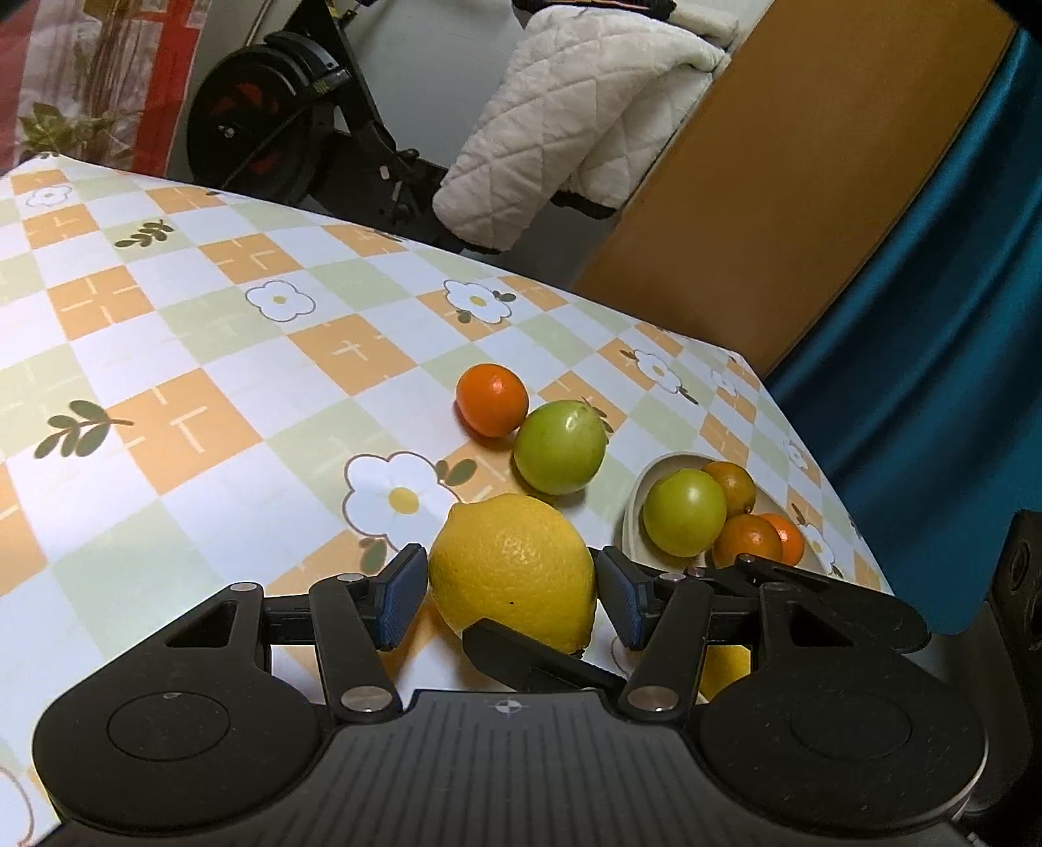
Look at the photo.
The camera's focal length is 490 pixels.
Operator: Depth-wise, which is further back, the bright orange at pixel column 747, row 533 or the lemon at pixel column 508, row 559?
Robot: the bright orange
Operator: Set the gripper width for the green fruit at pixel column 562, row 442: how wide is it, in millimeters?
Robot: about 45 mm
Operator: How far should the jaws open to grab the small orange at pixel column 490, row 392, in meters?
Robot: about 0.035 m
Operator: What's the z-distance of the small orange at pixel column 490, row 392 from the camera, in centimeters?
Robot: about 24.5 cm
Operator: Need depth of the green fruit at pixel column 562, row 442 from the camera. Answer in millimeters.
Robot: about 229 mm
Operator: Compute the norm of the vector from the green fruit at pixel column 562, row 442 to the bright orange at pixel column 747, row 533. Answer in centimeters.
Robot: about 12.0 cm
